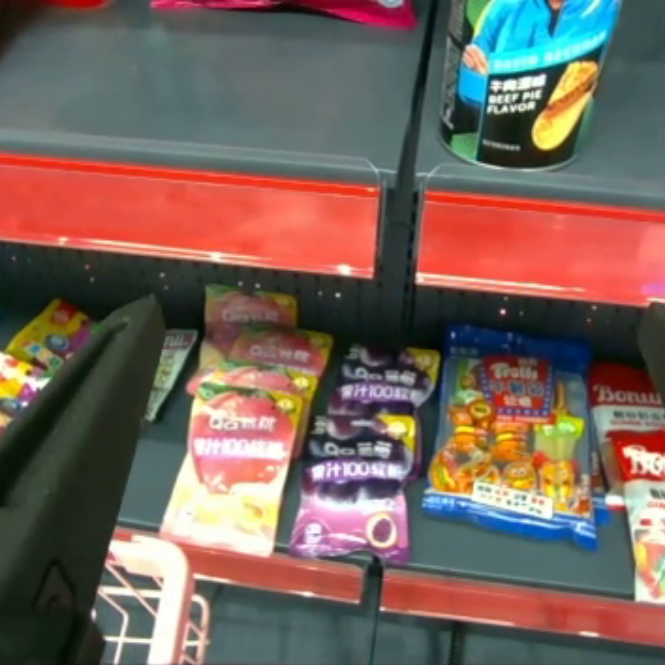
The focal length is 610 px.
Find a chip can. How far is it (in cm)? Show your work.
Position in the image: (525, 49)
Edges: (445, 77), (595, 86)
Apparent span = √((595 − 445)² + (86 − 77)²) = 150 px
Actual span ≈ 6.0 cm
Distance = focal length × actual span ÷ apparent span = 610 × 6.0 ÷ 150 = 24.4 cm
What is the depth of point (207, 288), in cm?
72.3
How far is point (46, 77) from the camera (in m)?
0.322
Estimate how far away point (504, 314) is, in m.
0.690
